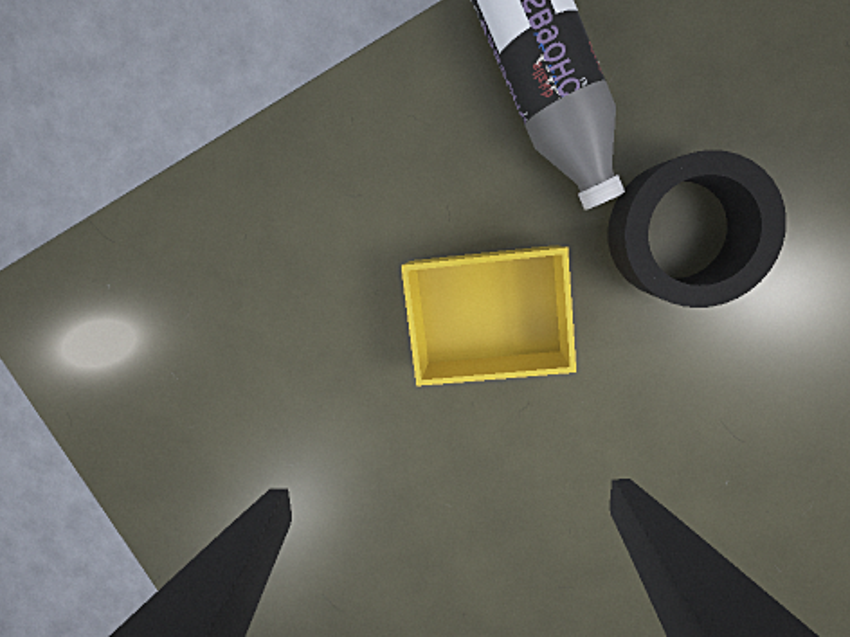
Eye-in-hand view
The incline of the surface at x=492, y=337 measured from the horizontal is 0 deg.
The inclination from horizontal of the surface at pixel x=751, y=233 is 89 deg.
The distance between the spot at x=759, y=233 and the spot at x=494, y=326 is 20.1 cm.
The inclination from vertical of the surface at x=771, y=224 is 89 deg.
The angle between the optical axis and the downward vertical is 13 deg.
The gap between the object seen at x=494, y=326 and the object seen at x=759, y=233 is 4.0 cm.
